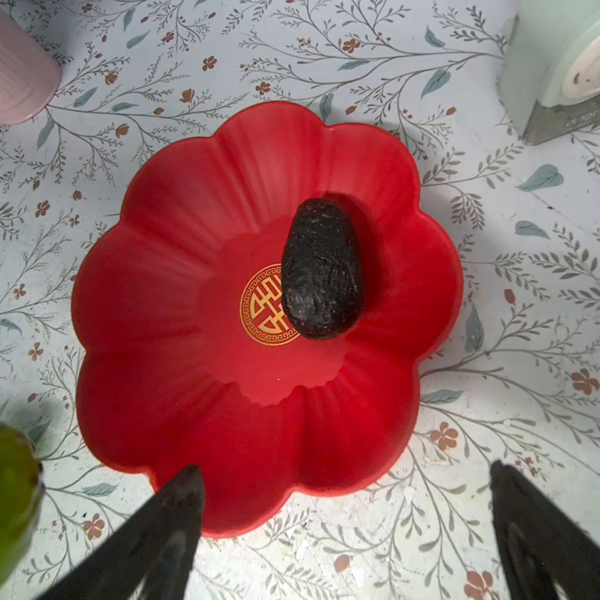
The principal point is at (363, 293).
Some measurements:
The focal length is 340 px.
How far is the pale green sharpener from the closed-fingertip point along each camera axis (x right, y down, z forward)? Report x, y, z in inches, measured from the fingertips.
(4.9, -6.9, 3.3)
